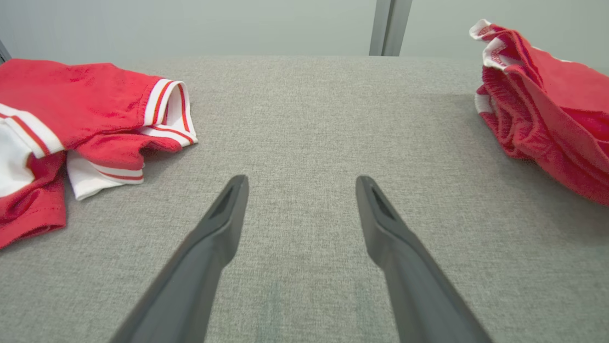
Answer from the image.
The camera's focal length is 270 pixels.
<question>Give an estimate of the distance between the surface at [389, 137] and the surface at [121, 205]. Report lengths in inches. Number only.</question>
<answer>8.5</answer>
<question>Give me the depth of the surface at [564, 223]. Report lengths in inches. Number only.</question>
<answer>6.9</answer>
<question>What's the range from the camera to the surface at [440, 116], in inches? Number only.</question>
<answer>10.1</answer>
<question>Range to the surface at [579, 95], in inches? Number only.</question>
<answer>7.6</answer>
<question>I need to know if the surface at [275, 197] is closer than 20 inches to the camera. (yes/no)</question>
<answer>Yes.</answer>
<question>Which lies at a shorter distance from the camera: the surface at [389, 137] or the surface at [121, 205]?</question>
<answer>surface at [121, 205]</answer>
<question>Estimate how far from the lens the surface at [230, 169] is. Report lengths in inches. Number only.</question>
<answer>8.2</answer>
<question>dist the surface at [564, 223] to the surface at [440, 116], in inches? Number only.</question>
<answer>5.0</answer>
